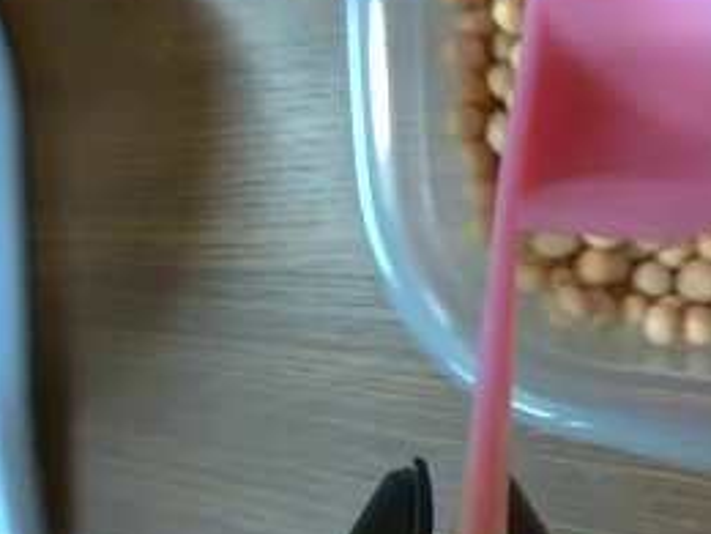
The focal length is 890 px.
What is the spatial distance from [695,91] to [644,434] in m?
0.05

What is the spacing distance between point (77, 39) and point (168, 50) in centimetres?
3.7

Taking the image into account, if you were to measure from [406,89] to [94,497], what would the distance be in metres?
0.19

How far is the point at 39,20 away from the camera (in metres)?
0.28

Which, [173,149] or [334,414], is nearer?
[334,414]

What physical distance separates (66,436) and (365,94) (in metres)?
0.19

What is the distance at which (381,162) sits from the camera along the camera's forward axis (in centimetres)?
13.5

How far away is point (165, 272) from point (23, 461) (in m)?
0.07

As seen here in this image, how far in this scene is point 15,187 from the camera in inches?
11.02

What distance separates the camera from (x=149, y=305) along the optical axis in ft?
0.86

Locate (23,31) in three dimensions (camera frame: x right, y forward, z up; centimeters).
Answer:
(-10.3, 28.4, 7.4)

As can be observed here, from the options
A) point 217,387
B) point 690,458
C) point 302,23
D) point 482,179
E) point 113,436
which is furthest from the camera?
point 113,436

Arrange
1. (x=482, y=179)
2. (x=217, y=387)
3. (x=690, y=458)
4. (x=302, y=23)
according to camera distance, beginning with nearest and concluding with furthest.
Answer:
(x=690, y=458), (x=482, y=179), (x=302, y=23), (x=217, y=387)

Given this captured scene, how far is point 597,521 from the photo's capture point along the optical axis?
0.20 m

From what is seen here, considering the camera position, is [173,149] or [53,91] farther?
[53,91]

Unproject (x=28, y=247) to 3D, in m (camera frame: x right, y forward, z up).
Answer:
(-0.100, 0.289, 0.007)

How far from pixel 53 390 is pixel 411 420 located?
0.13m

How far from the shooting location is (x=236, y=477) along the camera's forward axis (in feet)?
0.82

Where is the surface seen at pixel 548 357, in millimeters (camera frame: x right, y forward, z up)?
(28, 129, -13)

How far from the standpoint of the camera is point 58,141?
10.96 inches

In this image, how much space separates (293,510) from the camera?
0.790 ft

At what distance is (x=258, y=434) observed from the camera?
0.804 feet

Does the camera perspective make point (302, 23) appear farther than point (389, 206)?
Yes
